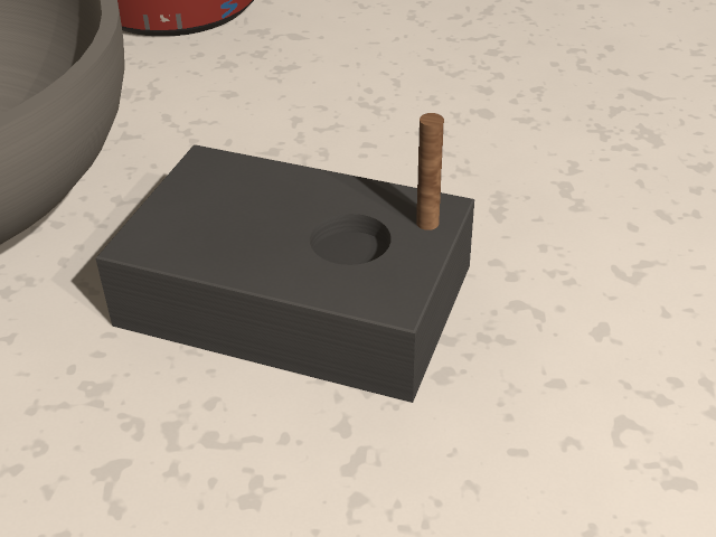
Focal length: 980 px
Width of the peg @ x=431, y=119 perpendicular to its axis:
0.6 cm
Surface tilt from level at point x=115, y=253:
0°
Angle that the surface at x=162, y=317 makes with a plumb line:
0°
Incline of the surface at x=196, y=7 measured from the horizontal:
90°
